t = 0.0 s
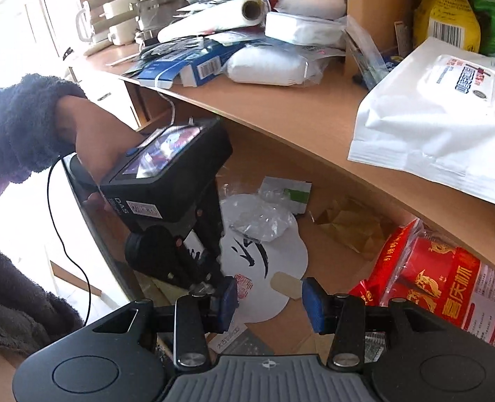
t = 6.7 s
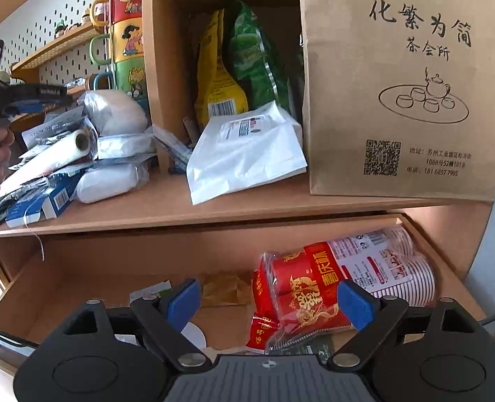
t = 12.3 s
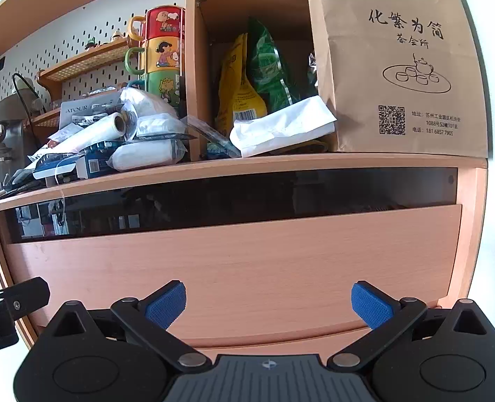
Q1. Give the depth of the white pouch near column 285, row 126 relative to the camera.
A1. 243 mm.

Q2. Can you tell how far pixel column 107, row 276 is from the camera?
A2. 294 mm.

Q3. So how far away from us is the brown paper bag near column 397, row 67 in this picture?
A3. 224 mm.

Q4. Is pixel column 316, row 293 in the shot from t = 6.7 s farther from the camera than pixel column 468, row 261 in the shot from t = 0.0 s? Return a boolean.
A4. True

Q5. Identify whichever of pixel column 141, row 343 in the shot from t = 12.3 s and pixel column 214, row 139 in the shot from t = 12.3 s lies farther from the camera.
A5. Pixel column 214, row 139 in the shot from t = 12.3 s.

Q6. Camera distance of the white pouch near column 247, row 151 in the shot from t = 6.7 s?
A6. 212 mm.

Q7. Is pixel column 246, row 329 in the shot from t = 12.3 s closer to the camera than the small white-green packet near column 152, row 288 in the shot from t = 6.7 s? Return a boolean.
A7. True

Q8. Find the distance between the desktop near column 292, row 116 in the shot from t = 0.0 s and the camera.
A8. 186 mm.

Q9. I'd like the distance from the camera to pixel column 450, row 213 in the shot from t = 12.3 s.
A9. 285 mm.

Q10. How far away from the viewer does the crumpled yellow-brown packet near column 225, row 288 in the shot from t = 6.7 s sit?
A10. 395 mm.

